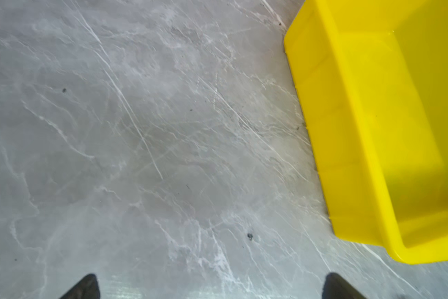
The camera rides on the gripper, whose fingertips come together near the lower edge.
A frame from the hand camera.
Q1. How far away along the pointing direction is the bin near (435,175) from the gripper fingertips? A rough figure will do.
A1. 17 centimetres.

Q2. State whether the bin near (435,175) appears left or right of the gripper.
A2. Right.

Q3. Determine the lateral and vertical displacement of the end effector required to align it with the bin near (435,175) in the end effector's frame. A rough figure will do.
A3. Right by 26 centimetres; down by 5 centimetres.

